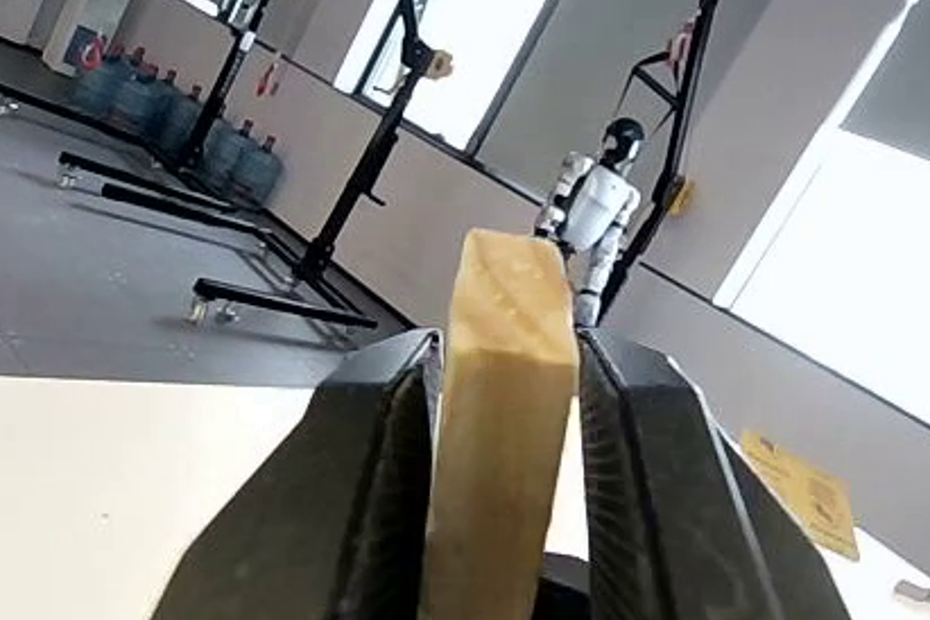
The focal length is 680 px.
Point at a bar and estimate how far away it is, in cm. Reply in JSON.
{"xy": [498, 480], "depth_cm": 7.5}
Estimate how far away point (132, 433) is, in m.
0.433
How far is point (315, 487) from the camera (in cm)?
6.4
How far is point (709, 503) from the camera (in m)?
0.062
